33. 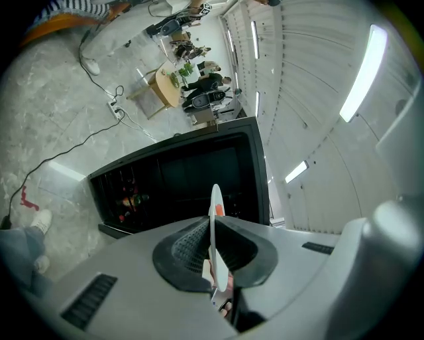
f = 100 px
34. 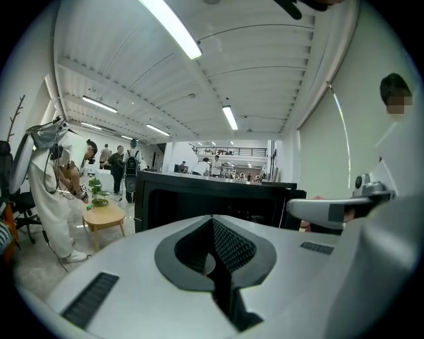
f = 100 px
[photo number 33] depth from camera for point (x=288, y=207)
3.12 metres.
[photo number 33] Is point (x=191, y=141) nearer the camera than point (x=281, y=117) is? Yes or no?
Yes.
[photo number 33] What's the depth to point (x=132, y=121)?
0.90 metres.
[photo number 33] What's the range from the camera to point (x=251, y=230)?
0.07 metres.
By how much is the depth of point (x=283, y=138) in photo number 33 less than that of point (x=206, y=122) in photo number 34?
0.65 metres.
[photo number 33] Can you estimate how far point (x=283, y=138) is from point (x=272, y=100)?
1.34 metres.
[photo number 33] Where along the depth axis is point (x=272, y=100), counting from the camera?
2.64 metres.
